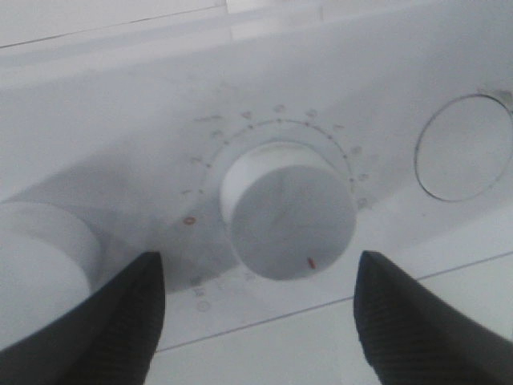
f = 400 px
Question: The round button @ 465,147: how far in front of the fingers, along the direction the hand points?
Answer: 22 mm

Question: Please give the horizontal and the vertical move that line up the jaws with the round button @ 465,147.
Answer: right by 67 mm, then up by 35 mm

